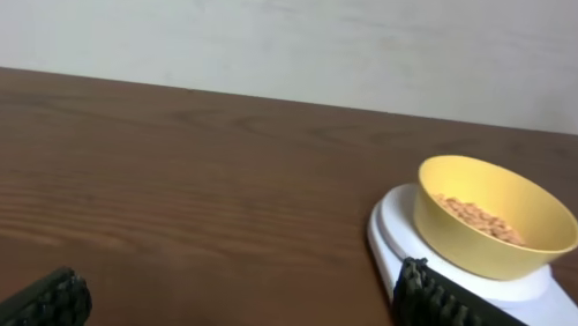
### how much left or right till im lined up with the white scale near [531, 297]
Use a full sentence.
Taken left-right from the claw, the white scale near [531, 297] is located 22.6 cm right.

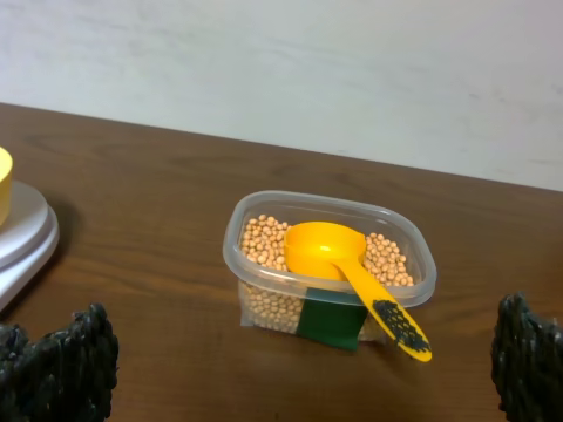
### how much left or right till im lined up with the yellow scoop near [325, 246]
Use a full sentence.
Taken left-right from the claw, the yellow scoop near [325, 246] is located 2.2 cm right.

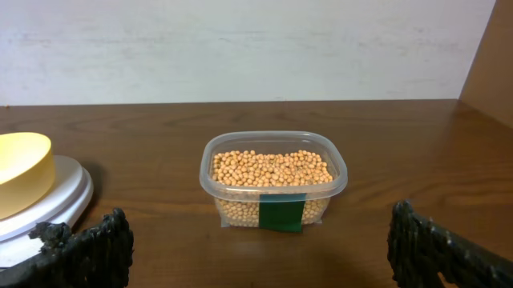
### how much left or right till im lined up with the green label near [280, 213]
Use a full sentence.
Taken left-right from the claw, the green label near [280, 213] is located 2.7 cm right.

